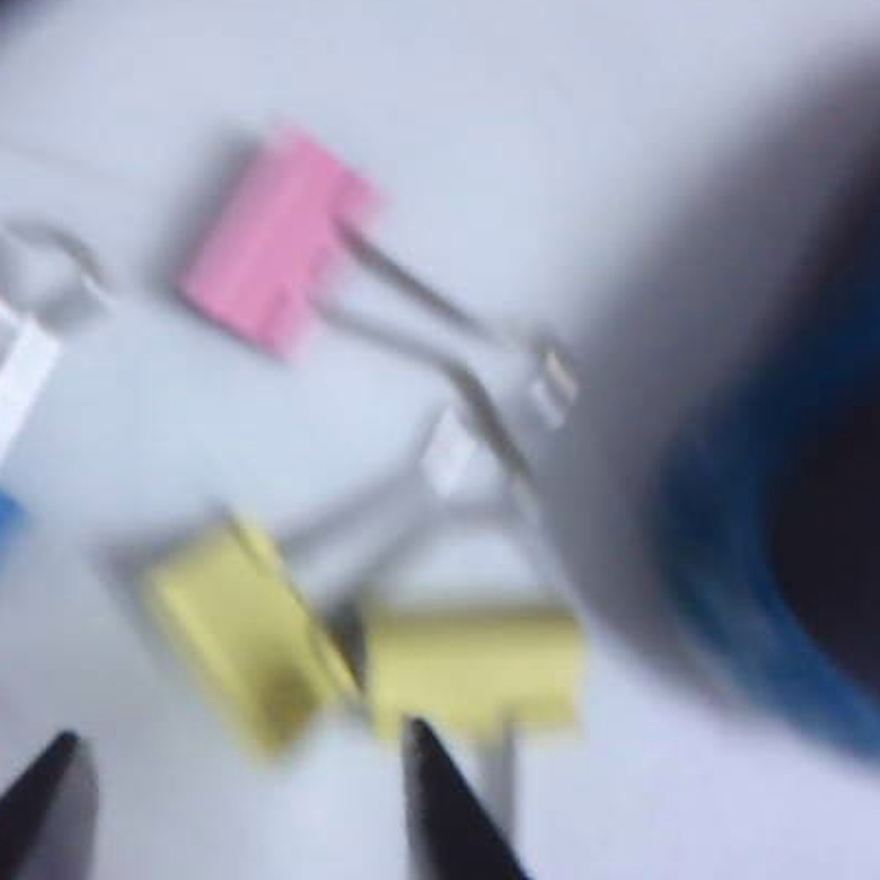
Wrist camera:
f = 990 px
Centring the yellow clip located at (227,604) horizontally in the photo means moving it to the right.
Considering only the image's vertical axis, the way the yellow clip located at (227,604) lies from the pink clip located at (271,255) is down.
